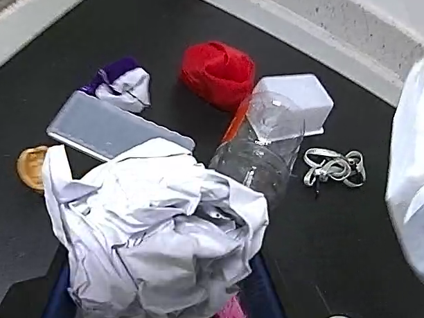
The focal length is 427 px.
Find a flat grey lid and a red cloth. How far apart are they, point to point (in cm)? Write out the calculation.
Flat grey lid: at (115, 133), depth ≈ 33.6 cm
Red cloth: at (219, 71), depth ≈ 35.1 cm
Gap across the image ≈ 10.0 cm
Depth gap = 35.1 − 33.6 = 1.5 cm
Total distance = √(gap across the image² + depth gap²) = √(10.0² + 1.5²) = 10.1 cm
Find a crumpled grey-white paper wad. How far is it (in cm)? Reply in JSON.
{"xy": [153, 233], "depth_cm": 10.4}
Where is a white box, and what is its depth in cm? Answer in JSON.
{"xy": [300, 98], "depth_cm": 36.8}
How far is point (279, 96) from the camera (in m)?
0.358
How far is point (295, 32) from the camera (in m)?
0.503
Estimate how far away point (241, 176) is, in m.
0.298
